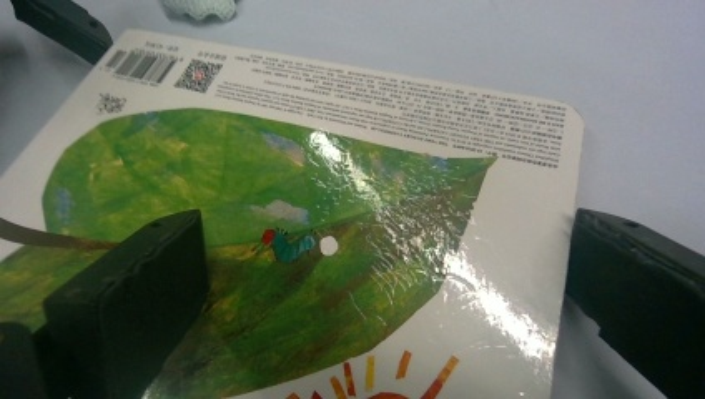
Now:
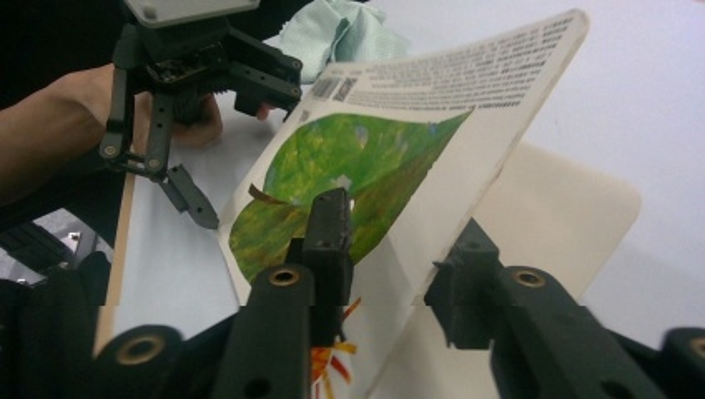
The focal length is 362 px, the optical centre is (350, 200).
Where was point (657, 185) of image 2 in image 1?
[654, 65]
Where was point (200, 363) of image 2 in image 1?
on the gripper
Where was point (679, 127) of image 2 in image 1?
out of view
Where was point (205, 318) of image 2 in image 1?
out of view
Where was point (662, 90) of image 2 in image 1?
out of view
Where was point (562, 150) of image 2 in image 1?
[504, 31]
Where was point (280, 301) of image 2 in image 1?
on the gripper
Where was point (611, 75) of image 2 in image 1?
out of view
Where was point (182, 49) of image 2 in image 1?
out of view
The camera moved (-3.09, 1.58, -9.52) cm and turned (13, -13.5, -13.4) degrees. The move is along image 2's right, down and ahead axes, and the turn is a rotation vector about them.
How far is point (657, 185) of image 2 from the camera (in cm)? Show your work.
In image 1: (654, 65)
Lens distortion: small
Corrected for the turn = (654, 65) rotated by (-13, 13.5, 13.4) degrees = (841, 229)
Shift in x = 841 - 657 = 184 px
Pixels from centre = 841 - 350 = 491 px
Depth = (focal length * move right - pixels from centre * move ahead) / shift = (362 * (-3.09) - 491 * (-9.52)) / 184 = (-1118.58 - (-4674.32)) / 184 = 3555.74 / 184 = 19.3 cm
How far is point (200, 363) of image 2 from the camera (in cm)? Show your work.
In image 1: it moves with the camera, so can't triangulate
Depth ~ 6.1 cm
